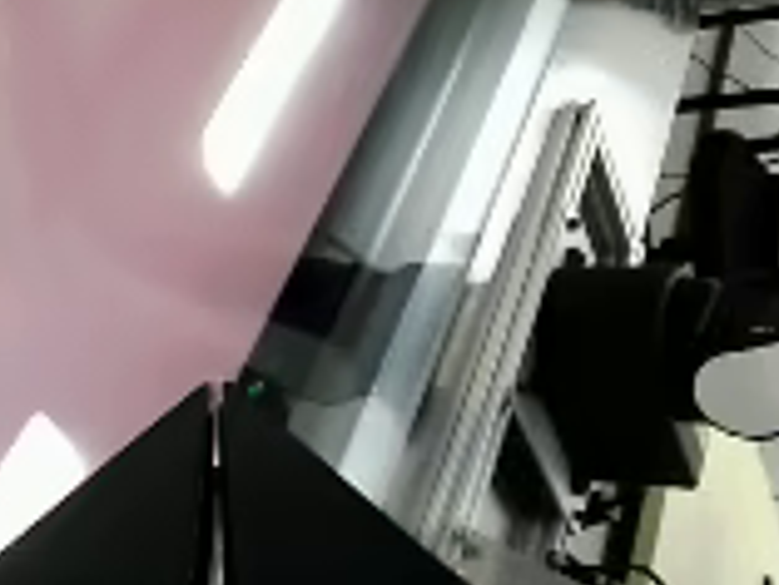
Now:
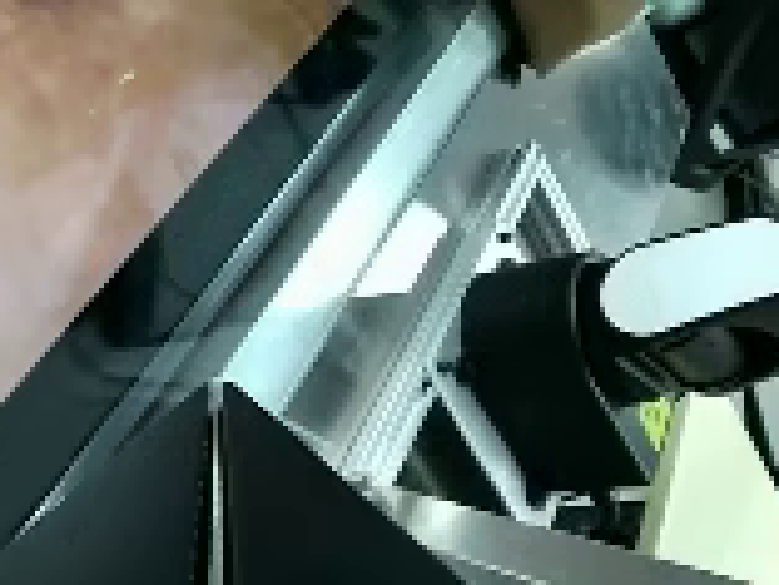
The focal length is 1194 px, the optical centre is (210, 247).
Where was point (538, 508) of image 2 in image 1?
[581, 493]
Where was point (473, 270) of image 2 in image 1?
[547, 269]
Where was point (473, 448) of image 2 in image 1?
[537, 454]
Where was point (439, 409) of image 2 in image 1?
[513, 424]
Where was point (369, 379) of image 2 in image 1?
[455, 406]
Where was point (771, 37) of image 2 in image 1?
out of view
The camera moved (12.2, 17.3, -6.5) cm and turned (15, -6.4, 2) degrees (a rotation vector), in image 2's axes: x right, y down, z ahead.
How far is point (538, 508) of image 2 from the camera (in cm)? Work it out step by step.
In image 1: (581, 493)
Lens distortion: small
Corrected for the turn = (581, 493) rotated by (-15, 6.4, -2) degrees = (794, 849)
Shift in y = 849 - 508 = 341 px
Pixels from centre = 849 - 247 = 602 px
Depth = (focal length * move down - pixels from centre * move ahead) / shift = (1194 * 17.3 - 602 * (-6.5)) / 341 = (20656.2 - (-3913)) / 341 = 24569.2 / 341 = 72.1 cm
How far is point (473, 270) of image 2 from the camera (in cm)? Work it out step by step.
In image 1: (547, 269)
Lens distortion: small
Corrected for the turn = (547, 269) rotated by (-15, 6.4, -2) degrees = (720, 583)
Shift in y = 583 - 270 = 313 px
Pixels from centre = 583 - 247 = 336 px
Depth = (focal length * move down - pixels from centre * move ahead) / shift = (1194 * 17.3 - 336 * (-6.5)) / 313 = (20656.2 - (-2184)) / 313 = 22840.2 / 313 = 73.0 cm
